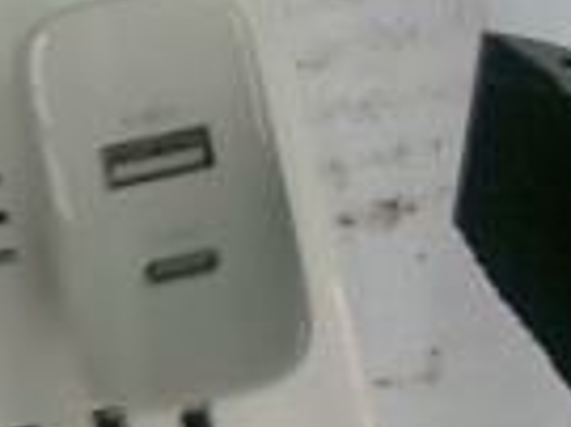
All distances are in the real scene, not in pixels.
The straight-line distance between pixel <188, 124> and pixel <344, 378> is 2 inches.
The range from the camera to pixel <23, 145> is 6 inches.
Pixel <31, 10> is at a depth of 6 inches.
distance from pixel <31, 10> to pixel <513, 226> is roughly 3 inches
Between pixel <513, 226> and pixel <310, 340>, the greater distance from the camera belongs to pixel <310, 340>.
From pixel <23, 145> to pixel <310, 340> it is 2 inches.
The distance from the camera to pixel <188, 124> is 6 inches.
